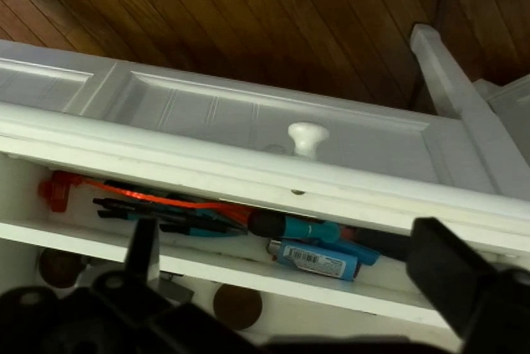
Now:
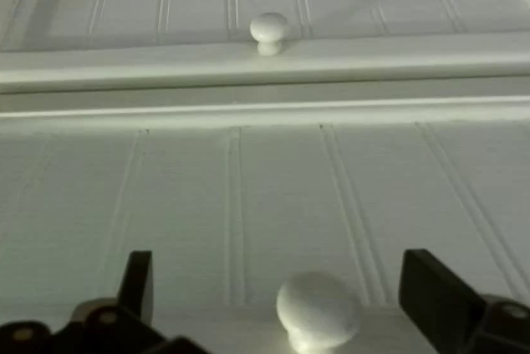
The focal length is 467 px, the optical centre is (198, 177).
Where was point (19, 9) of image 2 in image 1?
[113, 104]
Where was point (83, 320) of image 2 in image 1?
on the gripper
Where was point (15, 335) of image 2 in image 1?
on the gripper
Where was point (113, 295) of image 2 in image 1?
on the gripper
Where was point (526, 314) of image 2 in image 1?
on the gripper
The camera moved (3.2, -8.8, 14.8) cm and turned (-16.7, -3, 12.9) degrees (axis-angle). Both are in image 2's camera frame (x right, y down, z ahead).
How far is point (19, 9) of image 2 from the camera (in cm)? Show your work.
Same point in image 1: (113, 104)
Lens distortion: small
With the camera's turn undone = (113, 104) rotated by (16.7, 3, -12.9) degrees = (100, -23)
Disparity in x = 100 - 19 = 81 px
Pixels from centre = 100 - 198 = -98 px
Depth = (focal length * move right - pixels from centre * move ahead) / disparity = (467 * 3.2 - (-98) * 14.8) / 81 = (1494.4 - (-1450.4)) / 81 = 2944.8 / 81 = 36.4 cm
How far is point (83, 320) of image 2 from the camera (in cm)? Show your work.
Same point in image 1: it moves with the camera, so can't triangulate
Depth by eye: about 11.4 cm
